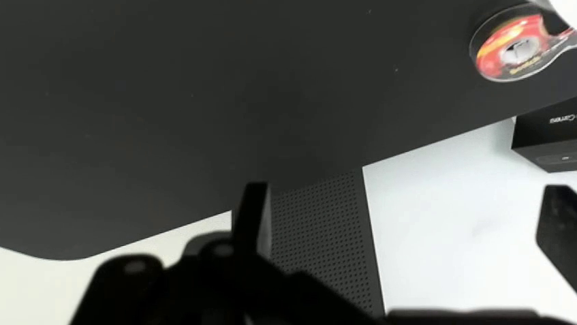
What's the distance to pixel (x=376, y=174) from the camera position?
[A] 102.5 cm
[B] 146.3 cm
A
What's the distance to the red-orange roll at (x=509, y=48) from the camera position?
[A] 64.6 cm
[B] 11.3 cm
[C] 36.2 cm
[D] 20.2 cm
C
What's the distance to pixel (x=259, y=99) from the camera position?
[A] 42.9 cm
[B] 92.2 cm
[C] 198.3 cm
A
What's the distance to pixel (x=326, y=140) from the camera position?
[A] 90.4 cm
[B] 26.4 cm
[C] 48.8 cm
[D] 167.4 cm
C
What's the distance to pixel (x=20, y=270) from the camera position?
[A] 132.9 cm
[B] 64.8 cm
A
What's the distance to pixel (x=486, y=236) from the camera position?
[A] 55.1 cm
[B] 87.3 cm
B
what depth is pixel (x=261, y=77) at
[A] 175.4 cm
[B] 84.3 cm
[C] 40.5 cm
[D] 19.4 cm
C
